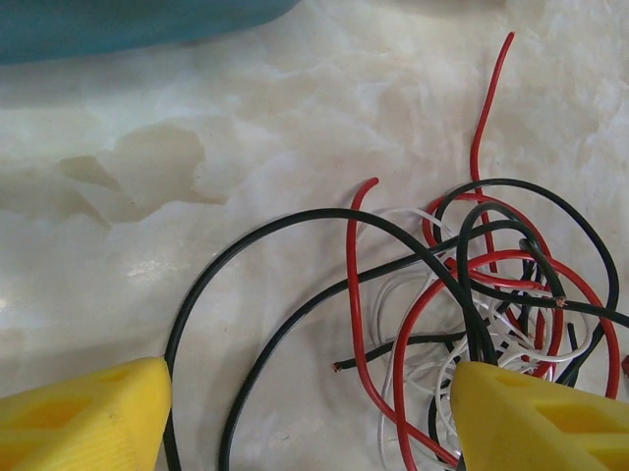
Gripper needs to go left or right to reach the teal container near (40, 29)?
Left

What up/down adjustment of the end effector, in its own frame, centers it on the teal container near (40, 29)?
7.6 centimetres up

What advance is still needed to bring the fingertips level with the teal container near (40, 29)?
About 1.8 centimetres

